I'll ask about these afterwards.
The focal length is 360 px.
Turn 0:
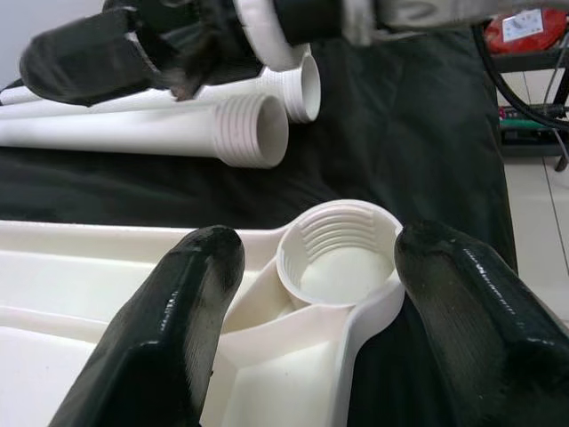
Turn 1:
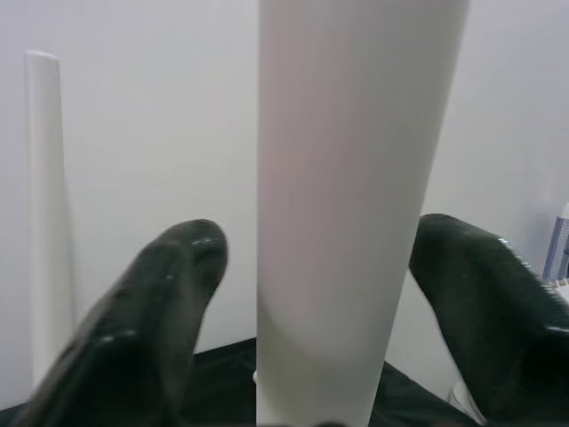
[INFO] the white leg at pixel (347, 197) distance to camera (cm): 7
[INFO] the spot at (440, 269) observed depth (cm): 8
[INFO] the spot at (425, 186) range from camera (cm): 8
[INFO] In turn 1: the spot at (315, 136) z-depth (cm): 6
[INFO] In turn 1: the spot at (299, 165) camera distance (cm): 7
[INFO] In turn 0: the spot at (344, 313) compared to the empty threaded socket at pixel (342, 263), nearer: spot at (344, 313)
